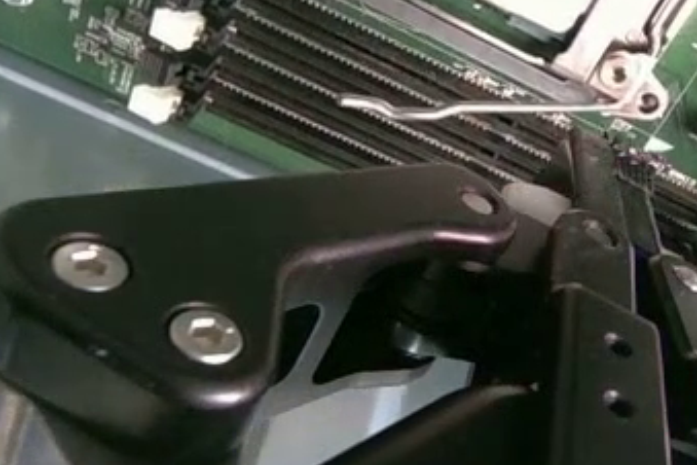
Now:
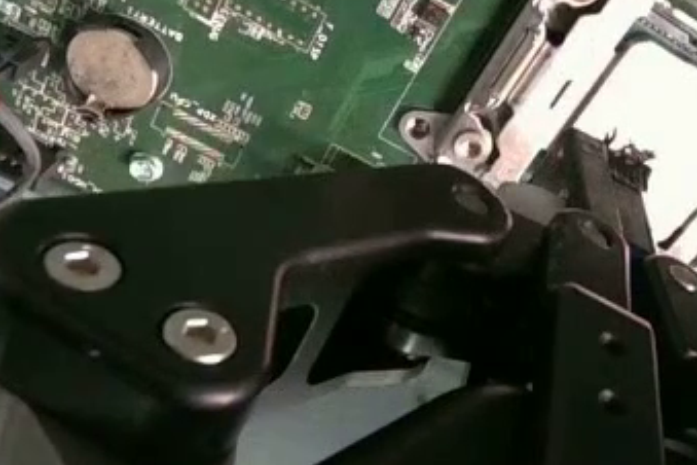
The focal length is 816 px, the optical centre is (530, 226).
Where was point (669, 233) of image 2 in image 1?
[570, 24]
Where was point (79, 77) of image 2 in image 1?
out of view
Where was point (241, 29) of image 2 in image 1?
out of view
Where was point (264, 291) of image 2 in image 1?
on the gripper
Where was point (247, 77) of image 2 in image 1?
out of view
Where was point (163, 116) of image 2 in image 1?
out of view
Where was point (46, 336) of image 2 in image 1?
on the gripper
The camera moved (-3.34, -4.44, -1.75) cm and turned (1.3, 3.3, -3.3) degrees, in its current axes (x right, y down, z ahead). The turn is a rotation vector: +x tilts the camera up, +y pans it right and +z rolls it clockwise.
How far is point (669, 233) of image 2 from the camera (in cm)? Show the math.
Same point in image 1: (570, 24)
Lens distortion: small
With the camera's turn undone = (570, 24) rotated by (-1.3, -3.3, 3.3) degrees = (534, 45)
Disparity in y = 45 - 233 = -188 px
Pixels from centre = 45 - 226 = -181 px
Depth = (focal length · move down - pixels from centre · move ahead) / disparity = (816 · (-4.44) - (-181) · (-1.75)) / (-188) = (-3623.04 - 316.75) / (-188) = -3939.79 / (-188) = 21.0 cm
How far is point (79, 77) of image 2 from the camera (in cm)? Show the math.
Same point in image 1: out of view, so can't triangulate
Estimated depth ≈ 18.4 cm
